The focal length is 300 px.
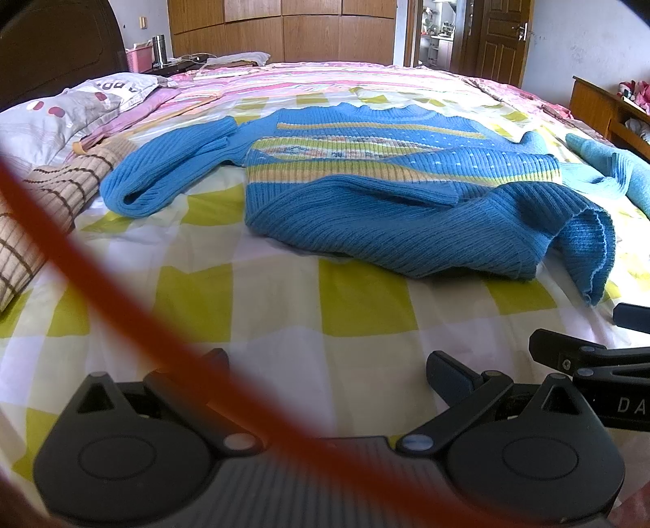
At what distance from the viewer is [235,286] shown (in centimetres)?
18.1

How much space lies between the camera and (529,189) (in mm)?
180

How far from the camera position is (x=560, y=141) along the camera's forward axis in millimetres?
476

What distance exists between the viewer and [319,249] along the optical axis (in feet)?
0.64

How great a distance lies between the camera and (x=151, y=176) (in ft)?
0.80

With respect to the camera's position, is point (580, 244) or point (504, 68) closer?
point (580, 244)

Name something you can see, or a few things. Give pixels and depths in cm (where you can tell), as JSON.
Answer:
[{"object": "blurred orange cord", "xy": [121, 317]}, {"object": "small blue knit sweater", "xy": [389, 190], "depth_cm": 20.0}, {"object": "striped brown cloth", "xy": [44, 202]}, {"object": "checked bed sheet", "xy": [252, 300], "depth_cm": 17.5}]

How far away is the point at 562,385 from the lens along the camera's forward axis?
0.07m

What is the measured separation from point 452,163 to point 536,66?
2.58 metres

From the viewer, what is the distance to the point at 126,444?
49mm

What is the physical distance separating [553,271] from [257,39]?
2.35 meters

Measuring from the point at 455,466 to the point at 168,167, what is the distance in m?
0.32

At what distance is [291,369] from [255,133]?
0.945 ft

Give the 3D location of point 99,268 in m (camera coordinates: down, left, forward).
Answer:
(-0.010, 0.174, 0.182)

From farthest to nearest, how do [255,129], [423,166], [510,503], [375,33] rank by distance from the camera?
[375,33] → [255,129] → [423,166] → [510,503]

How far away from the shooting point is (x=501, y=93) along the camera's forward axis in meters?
0.83

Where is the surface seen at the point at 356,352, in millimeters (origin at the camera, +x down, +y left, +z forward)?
(36, -14, 153)

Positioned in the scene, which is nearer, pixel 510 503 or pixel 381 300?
pixel 510 503
